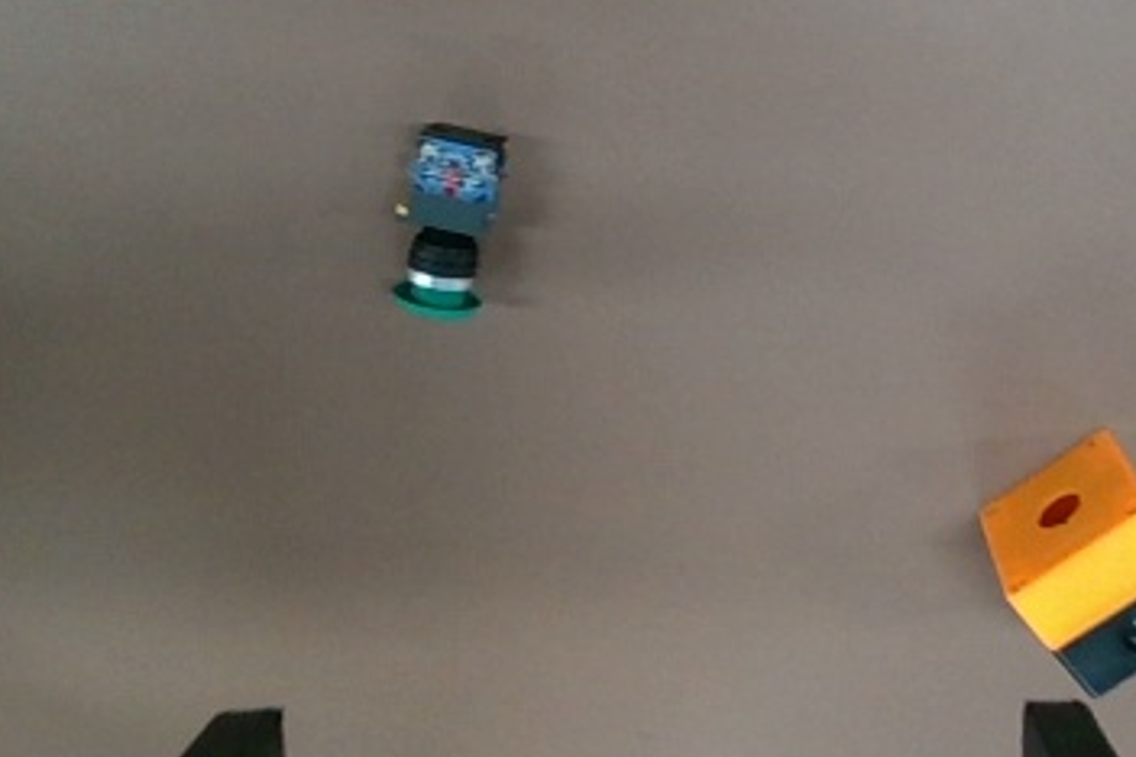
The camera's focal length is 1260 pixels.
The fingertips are 392 millimeters off the work surface.
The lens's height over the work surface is 528 millimeters.
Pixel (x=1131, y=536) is 75 millimeters above the work surface.
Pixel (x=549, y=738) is 0 millimeters above the work surface.
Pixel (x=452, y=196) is 27 millimeters above the work surface.
